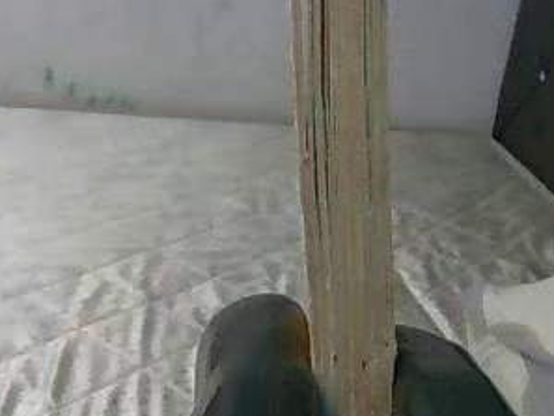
<question>Which of these two is further from the camera: the spot at (443,222), the spot at (310,230)?</question>
<answer>The spot at (443,222) is further away.</answer>
<question>How far into the scene is the spot at (81,209), counting from the camera? Round it.</question>
<answer>41 inches or so.</answer>
<question>From where this photo was taken, how far away is the spot at (166,230)? Round it.</question>
<answer>Maybe 40 inches.</answer>
<question>Tell me the distance from the viewpoint to the spot at (332,0). Round it.</question>
<answer>4 inches.</answer>
<question>Which has more distance from the camera: the spot at (344,47) or the spot at (81,181)?</question>
<answer>The spot at (81,181) is farther.</answer>
<question>Using depth, how far is the spot at (443,222) from the spot at (310,230)? Round it.</question>
<answer>Straight line: 42 inches.</answer>
<question>Measure the spot at (332,0) to the spot at (81,209), straight line. Round it.</question>
<answer>It's about 39 inches.</answer>
<question>Could you work out the distance between the spot at (344,47) and the spot at (166,230)? Round it.</question>
<answer>Approximately 37 inches.</answer>
